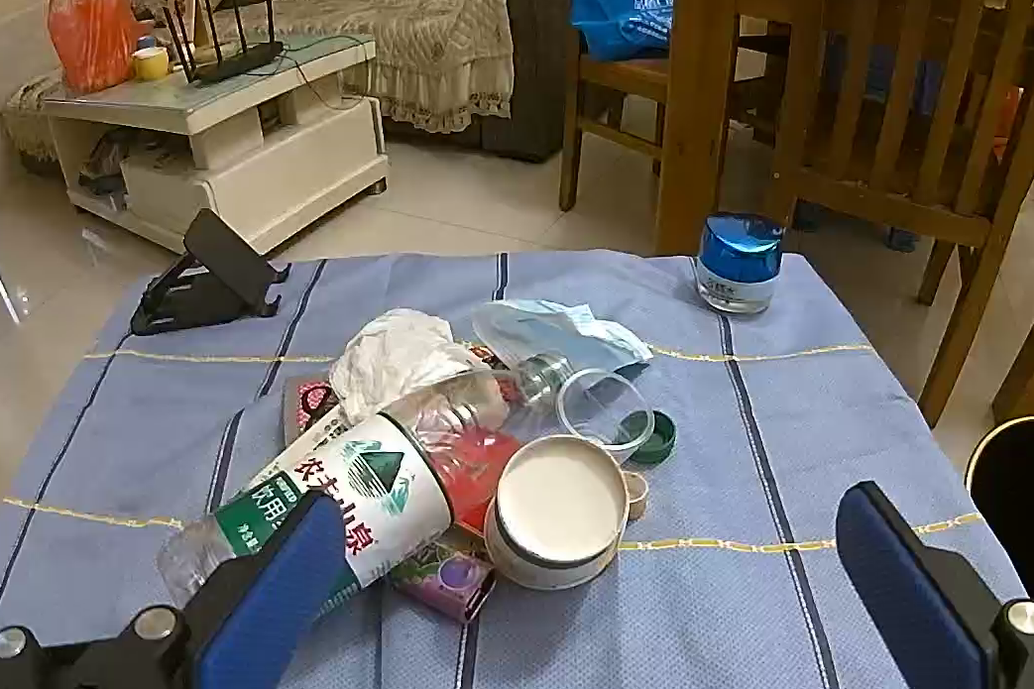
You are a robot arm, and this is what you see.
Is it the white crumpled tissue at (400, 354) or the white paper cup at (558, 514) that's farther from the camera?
The white crumpled tissue sits farther back.
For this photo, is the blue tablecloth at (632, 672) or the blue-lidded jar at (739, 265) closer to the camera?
The blue tablecloth is closer to the camera.
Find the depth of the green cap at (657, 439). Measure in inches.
About 13.8 in.
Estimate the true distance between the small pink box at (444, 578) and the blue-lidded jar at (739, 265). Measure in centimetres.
Approximately 30.1 cm.
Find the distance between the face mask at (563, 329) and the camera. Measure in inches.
Estimated at 13.7 in.
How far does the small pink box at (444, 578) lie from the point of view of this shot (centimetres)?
It's 26.2 cm away.
